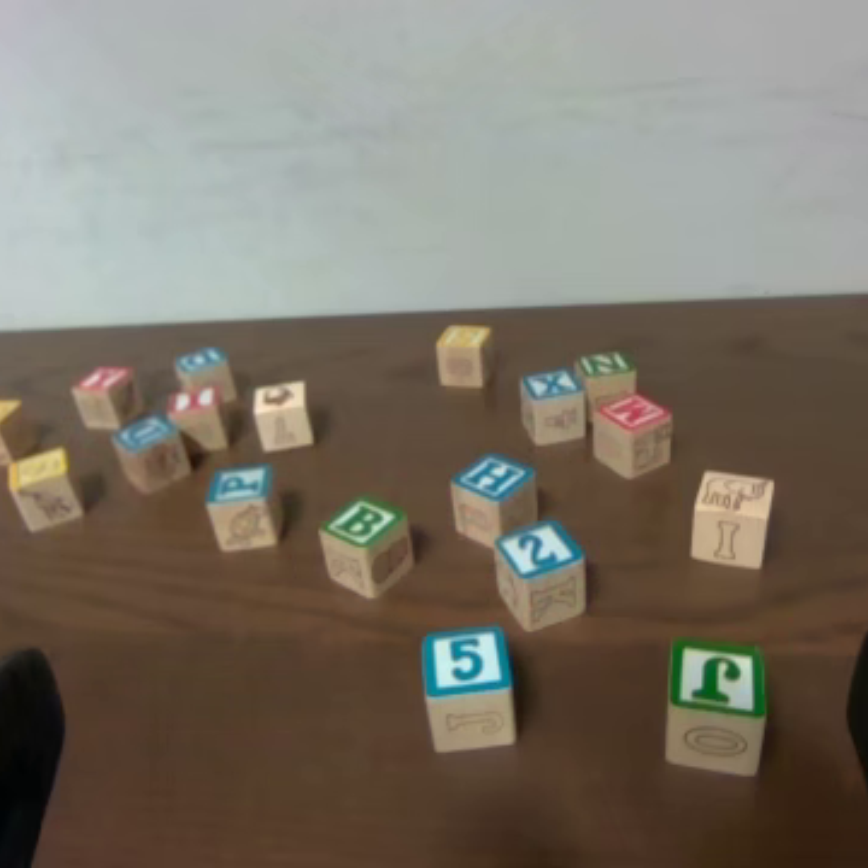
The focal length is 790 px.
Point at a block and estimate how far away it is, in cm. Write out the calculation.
Position in the image: (717, 702)
Opposite edges: (710, 769), (722, 645)
Span in pixels = sqrt((722 - 710)^2 + (769 - 645)^2) = 125 px
Actual span: about 4.1 cm
Distance from the camera = focal length * actual span / span in pixels = 790 * 4.1 / 125 = 25.9 cm
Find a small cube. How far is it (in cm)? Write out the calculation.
Position in the image: (731, 507)
Opposite edges: (725, 562), (737, 476)
Span in pixels = sqrt((737 - 725)^2 + (562 - 476)^2) = 87 px
Actual span: about 3.8 cm
Distance from the camera = focal length * actual span / span in pixels = 790 * 3.8 / 87 = 34.5 cm
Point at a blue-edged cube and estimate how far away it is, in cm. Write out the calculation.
Position in the image: (497, 483)
Opposite edges: (454, 503), (536, 495)
Span in pixels = sqrt((536 - 454)^2 + (503 - 495)^2) = 82 px
Actual span: about 3.8 cm
Distance from the camera = focal length * actual span / span in pixels = 790 * 3.8 / 82 = 36.6 cm
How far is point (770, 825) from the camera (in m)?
0.244
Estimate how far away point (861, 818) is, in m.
0.243
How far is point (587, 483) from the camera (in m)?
0.409
